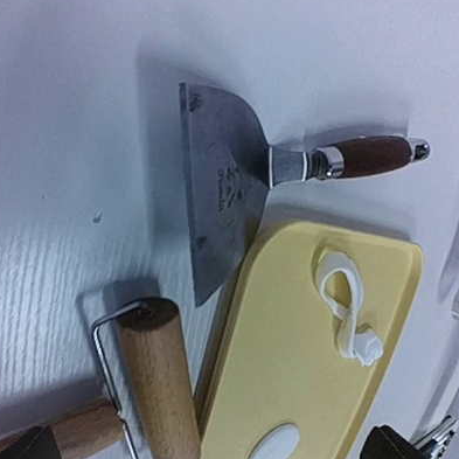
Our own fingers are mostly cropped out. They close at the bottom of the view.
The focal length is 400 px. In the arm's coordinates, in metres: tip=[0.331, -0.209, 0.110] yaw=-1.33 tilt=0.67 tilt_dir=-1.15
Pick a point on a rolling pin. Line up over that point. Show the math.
Rolling pin: pixel (151, 335)
Where the gripper would land: (76, 302)
Gap right in the picture ≈ 0.023 m
Gap up in the picture ≈ -0.010 m
Picture right, in the arm's axes = (cos(yaw), sin(yaw)) = (cos(-1.33), sin(-1.33)) = (0.238, -0.971)
Picture up, in the arm's axes = (-sin(yaw), cos(yaw)) = (0.971, 0.238)
Move = gap right × picture right + gap up × picture up = 0.023 × (0.238, -0.971) + (-0.010) × (0.971, 0.238) = (-0.004, -0.025) m
New position = tip + move = (0.331, -0.209) + (-0.004, -0.025) = (0.327, -0.234) m
Distance to move = √((-0.004)² + (-0.025)²) = 0.025 m
Lined up to begin with (within 0.02 m)? 0.025 ≥ 0.02, so no
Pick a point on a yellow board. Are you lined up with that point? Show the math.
Yellow board: pixel (280, 370)
Where the gripper would land: (76, 302)
Gap right in the picture ≈ 0.132 m
Gap up in the picture ≈ -0.092 m
Picture right, in the arm's axes = (cos(yaw), sin(yaw)) = (cos(-1.33), sin(-1.33)) = (0.238, -0.971)
Picture up, in the arm's axes = (-sin(yaw), cos(yaw)) = (0.971, 0.238)
Move = gap right × picture right + gap up × picture up = 0.132 × (0.238, -0.971) + (-0.092) × (0.971, 0.238) = (-0.058, -0.150) m
New position = tip + move = (0.331, -0.209) + (-0.058, -0.150) = (0.273, -0.359) m
Distance to move = √((-0.058)² + (-0.150)²) = 0.161 m
Lined up (within 0.02 m)? 0.161 ≥ 0.02, so no
